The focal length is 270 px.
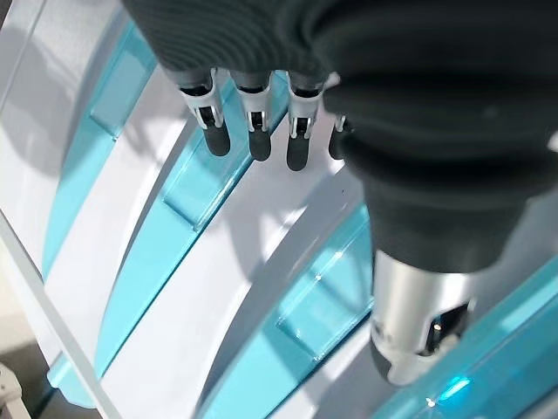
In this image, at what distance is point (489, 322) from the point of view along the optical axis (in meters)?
0.084

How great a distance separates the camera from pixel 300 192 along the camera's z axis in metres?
0.113

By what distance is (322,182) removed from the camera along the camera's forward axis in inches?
4.29

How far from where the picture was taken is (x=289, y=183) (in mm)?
115

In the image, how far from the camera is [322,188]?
0.109 meters

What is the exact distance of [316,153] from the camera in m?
0.110
